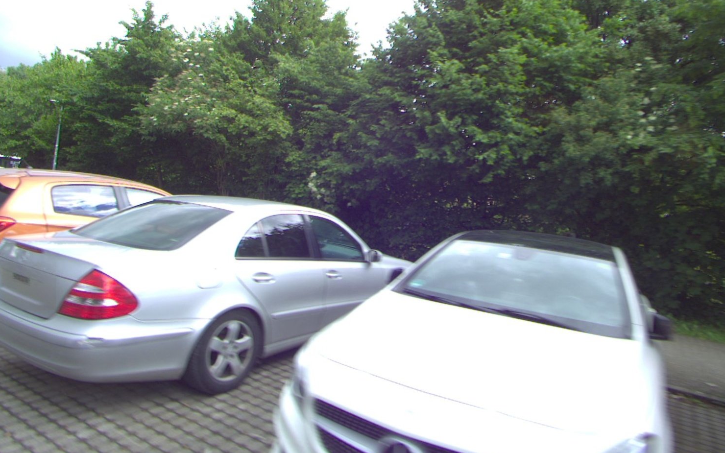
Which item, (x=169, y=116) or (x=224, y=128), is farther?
(x=224, y=128)

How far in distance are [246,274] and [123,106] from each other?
15458 millimetres

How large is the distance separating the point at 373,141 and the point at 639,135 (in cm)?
545

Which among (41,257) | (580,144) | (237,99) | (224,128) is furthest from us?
(224,128)

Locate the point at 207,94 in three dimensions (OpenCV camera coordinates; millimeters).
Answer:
(-4535, -3741, 14348)

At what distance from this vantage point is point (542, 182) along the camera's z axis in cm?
1024

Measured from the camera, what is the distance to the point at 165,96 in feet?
45.5

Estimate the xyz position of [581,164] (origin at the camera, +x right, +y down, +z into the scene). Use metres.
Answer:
(4.31, -1.16, 9.39)

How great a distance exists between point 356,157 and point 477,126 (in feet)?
12.3

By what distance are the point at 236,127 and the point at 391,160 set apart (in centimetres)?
537

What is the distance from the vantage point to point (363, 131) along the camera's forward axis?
39.4 ft

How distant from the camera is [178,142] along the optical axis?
1680 centimetres

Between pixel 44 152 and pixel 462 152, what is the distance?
19.2 m

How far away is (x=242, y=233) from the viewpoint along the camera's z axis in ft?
12.5

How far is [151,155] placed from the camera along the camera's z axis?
18.3 meters

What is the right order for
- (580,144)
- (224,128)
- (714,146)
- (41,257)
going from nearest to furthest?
(41,257) → (714,146) → (580,144) → (224,128)

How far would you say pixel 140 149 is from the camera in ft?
52.7

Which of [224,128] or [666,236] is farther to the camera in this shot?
[224,128]

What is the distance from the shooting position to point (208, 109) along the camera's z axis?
554 inches

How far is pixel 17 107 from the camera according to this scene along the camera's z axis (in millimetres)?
20551

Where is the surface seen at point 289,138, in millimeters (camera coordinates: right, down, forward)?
(-2139, -2510, 14369)

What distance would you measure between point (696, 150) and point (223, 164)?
518 inches

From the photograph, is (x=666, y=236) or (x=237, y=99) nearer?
(x=666, y=236)
